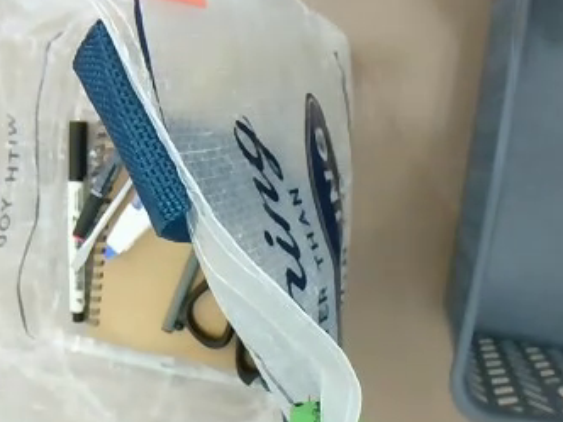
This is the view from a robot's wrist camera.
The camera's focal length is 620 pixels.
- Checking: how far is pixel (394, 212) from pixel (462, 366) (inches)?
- 5.7 inches
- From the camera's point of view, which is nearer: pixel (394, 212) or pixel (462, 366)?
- pixel (462, 366)
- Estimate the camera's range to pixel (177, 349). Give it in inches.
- 15.5 inches
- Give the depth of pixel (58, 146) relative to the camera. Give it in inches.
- 14.8 inches
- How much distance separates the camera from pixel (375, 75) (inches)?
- 15.1 inches
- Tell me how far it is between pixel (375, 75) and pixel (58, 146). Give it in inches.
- 8.1 inches
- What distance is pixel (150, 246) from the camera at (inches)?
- 15.4 inches
